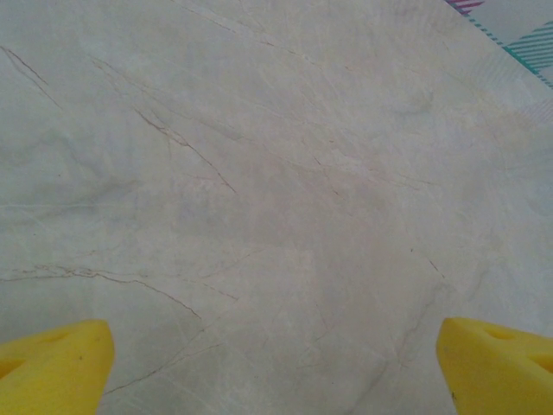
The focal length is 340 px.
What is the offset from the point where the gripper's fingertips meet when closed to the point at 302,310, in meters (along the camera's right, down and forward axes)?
(0.014, 0.012, 0.065)

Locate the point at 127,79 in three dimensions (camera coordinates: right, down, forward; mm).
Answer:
(-58, -52, 136)

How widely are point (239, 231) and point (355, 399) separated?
100 millimetres

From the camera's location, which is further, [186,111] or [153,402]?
[186,111]

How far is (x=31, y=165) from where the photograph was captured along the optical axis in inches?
4.41

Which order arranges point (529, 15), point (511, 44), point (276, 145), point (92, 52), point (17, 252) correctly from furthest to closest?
point (511, 44)
point (529, 15)
point (276, 145)
point (92, 52)
point (17, 252)

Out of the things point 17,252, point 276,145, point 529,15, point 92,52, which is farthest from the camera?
point 529,15

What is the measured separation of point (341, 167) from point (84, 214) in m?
0.132

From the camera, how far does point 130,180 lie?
0.129 metres

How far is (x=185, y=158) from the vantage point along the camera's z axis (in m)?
0.143

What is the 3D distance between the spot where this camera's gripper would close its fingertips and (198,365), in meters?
0.051

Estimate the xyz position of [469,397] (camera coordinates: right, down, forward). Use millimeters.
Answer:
(47, 45, 80)

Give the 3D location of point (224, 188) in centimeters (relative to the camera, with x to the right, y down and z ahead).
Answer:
(-2.1, -0.9, 14.9)

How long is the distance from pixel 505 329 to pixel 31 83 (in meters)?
0.162

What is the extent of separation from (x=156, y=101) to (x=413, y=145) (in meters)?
0.176

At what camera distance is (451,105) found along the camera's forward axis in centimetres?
28.2

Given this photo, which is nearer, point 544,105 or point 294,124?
point 294,124

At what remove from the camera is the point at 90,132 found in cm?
12.4

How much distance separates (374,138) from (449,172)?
0.273 feet

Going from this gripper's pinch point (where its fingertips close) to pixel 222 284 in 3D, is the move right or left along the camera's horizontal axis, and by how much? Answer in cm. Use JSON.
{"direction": "left", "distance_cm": 2.1}

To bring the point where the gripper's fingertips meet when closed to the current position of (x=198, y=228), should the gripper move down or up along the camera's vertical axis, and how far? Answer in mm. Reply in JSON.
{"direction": "up", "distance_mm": 27}

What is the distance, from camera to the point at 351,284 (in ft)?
0.582

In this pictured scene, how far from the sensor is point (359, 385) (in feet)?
0.544

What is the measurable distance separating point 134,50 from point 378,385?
0.195 meters

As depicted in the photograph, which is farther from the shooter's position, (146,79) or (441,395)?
(441,395)

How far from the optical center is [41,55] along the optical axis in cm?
12.1

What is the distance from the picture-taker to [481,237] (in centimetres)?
26.1
